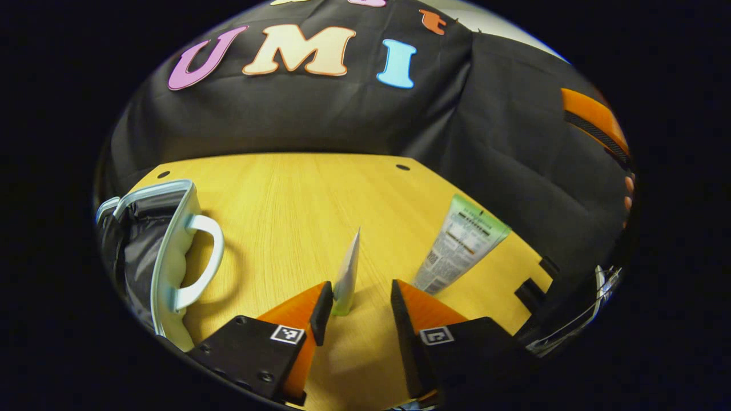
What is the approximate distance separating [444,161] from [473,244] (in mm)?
764

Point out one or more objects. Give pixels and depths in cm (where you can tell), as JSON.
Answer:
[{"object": "small white tube", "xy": [347, 273]}, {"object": "wooden table", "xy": [297, 194], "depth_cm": 35.3}, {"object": "suitcase", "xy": [165, 239]}]

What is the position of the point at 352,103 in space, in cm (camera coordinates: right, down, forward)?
(-4.4, -40.9, 52.8)

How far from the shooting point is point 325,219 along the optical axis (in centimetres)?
30.5

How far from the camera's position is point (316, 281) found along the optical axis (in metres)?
0.198

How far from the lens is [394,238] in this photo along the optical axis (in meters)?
0.295

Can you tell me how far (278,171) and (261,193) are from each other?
0.399 feet

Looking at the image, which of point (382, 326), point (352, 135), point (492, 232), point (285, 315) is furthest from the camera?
point (352, 135)

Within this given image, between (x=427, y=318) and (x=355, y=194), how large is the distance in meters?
0.337

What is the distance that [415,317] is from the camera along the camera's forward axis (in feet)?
0.278

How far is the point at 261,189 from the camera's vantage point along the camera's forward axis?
1.127ft

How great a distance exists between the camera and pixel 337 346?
5.12 inches

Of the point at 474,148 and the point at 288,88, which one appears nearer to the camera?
the point at 288,88

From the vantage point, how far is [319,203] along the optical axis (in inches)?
13.50

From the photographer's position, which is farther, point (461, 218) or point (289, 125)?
point (289, 125)

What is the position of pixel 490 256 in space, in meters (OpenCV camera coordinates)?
(0.254, 0.110, 0.296)

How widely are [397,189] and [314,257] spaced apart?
29.9 centimetres

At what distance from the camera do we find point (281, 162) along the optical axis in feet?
1.579
